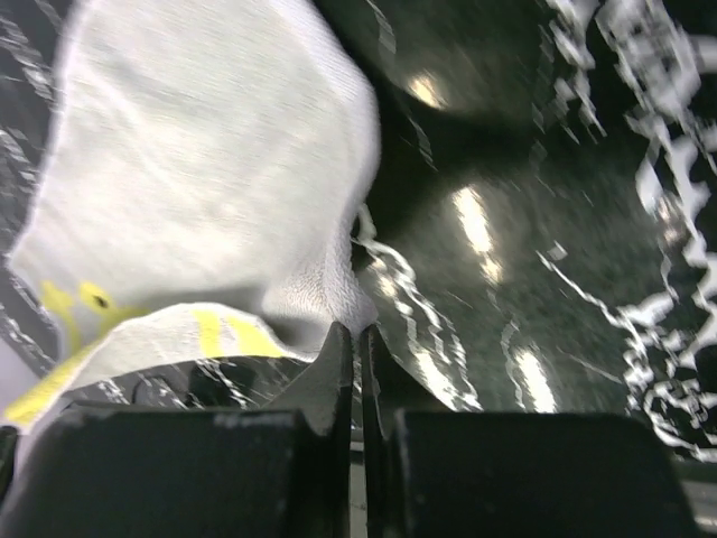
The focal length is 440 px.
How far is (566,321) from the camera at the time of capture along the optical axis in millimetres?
197

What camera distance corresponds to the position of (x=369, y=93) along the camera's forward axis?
178mm

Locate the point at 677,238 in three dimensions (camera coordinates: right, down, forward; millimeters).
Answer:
(113, -13, 157)

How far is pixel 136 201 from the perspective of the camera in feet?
0.960

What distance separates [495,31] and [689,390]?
0.168m

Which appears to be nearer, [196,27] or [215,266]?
[196,27]

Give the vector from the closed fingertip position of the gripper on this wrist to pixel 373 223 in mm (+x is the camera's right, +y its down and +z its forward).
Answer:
(7, -44, 67)

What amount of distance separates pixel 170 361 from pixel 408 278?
0.239 meters

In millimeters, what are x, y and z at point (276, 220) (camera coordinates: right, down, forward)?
(-45, -28, 230)

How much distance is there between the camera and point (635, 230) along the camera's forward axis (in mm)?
162

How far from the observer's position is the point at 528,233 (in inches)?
7.17

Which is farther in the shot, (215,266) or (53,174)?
(53,174)

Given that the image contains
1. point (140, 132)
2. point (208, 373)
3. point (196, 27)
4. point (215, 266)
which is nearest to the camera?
point (196, 27)

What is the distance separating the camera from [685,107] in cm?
13.5

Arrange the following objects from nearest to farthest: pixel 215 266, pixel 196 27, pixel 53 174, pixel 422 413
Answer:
1. pixel 422 413
2. pixel 196 27
3. pixel 215 266
4. pixel 53 174

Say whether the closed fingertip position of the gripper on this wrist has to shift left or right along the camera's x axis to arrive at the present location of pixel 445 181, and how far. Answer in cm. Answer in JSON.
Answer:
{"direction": "right", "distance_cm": 3.7}

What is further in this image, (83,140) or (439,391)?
(83,140)

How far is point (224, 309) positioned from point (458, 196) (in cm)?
17.2

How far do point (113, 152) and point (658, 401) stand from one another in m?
0.332

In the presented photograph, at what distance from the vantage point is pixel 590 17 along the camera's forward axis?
0.134 meters

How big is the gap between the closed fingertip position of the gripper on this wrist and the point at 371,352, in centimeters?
3.8

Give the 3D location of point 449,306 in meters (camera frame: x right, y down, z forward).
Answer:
(0.044, 0.017, 0.223)

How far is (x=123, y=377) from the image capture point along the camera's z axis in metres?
0.502

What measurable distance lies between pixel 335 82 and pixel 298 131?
0.030 meters

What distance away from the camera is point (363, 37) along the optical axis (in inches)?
6.67

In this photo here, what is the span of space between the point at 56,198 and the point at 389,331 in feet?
0.943

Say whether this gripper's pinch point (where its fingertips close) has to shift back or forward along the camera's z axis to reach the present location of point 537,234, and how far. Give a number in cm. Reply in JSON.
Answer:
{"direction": "forward", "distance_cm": 3.2}
